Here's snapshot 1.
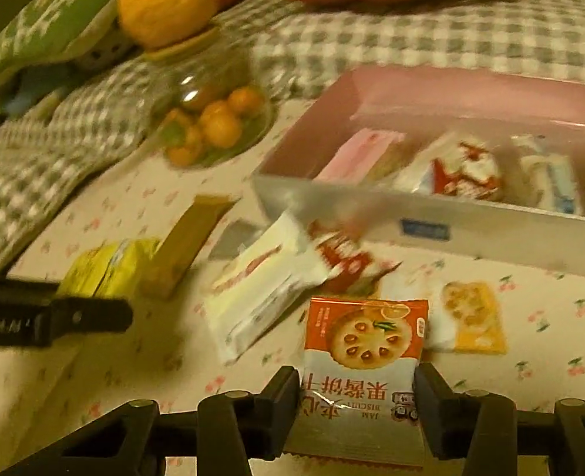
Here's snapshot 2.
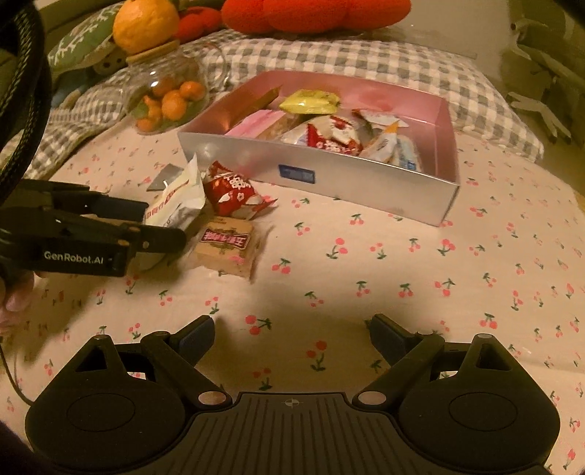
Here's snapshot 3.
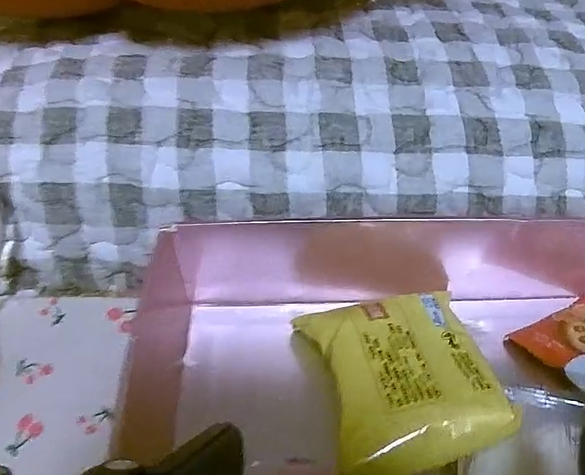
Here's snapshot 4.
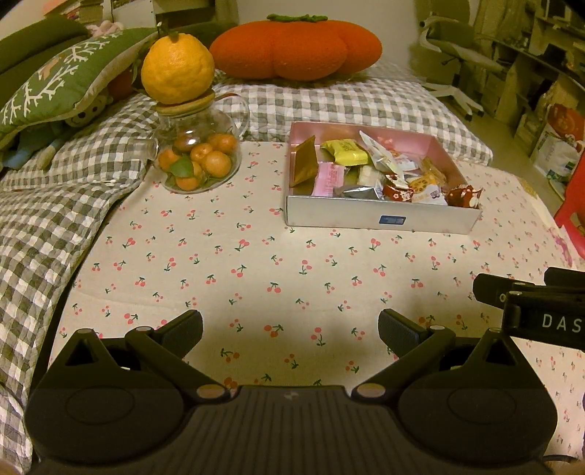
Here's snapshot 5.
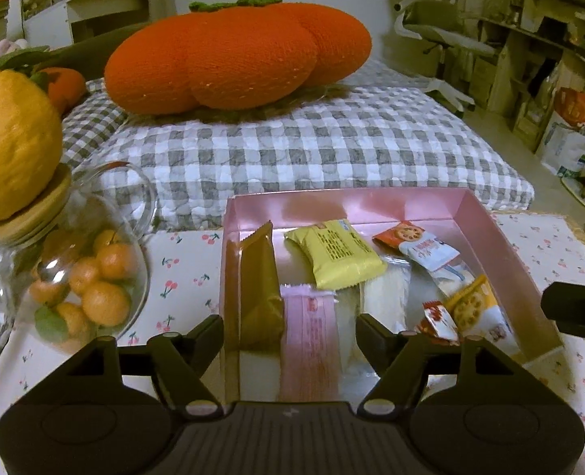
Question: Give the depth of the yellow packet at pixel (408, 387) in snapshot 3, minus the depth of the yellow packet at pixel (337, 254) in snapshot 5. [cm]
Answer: -4.7 cm

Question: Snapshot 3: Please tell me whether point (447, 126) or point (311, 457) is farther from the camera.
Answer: point (447, 126)

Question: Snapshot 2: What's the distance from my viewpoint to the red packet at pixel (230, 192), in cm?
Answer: 19.2 cm

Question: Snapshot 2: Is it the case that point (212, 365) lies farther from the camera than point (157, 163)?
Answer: no

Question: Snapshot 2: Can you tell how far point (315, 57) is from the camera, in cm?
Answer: 33.1 cm

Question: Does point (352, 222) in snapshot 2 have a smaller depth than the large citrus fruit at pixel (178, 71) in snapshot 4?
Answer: yes

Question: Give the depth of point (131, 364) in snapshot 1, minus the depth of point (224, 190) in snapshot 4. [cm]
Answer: -9.1 cm

